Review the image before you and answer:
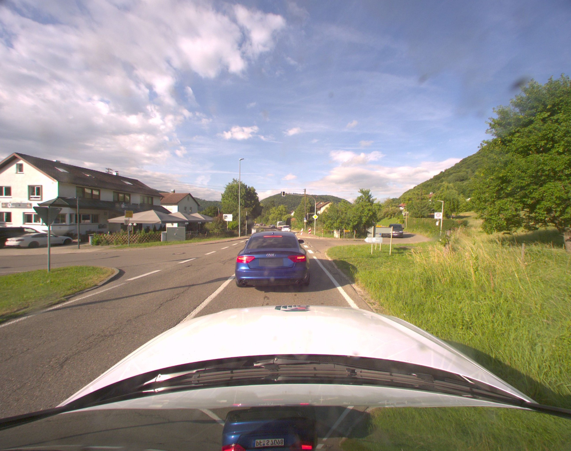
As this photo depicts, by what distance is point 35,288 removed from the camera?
615 centimetres

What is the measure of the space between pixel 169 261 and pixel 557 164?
16.8 metres

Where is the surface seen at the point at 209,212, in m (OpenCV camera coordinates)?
(-17.98, -2.55, 48.17)

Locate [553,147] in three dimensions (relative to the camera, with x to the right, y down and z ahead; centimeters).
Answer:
(1119, -320, 906)

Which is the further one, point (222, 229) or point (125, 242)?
point (222, 229)

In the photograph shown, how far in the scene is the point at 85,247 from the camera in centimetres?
2075

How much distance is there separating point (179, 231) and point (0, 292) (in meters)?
17.7

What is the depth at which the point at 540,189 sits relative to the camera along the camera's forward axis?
28.3 ft

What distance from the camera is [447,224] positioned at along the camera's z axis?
88.9 feet

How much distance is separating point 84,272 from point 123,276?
1846mm

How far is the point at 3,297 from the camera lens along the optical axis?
18.9ft

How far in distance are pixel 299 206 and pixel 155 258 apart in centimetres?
4460

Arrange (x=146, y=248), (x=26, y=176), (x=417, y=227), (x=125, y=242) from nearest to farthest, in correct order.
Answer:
(x=146, y=248), (x=125, y=242), (x=26, y=176), (x=417, y=227)

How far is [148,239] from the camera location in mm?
22488

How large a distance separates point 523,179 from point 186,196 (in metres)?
55.6

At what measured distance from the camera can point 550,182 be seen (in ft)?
29.6

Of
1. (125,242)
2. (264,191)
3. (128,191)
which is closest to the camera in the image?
(125,242)

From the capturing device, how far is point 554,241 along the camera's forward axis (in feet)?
38.8

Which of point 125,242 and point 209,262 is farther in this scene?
point 125,242

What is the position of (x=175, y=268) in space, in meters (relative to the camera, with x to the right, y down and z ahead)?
(-4.36, 1.69, 8.15)

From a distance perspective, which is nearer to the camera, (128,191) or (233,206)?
(128,191)

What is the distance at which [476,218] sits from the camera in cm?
1145

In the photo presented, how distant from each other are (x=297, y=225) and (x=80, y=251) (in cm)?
5228
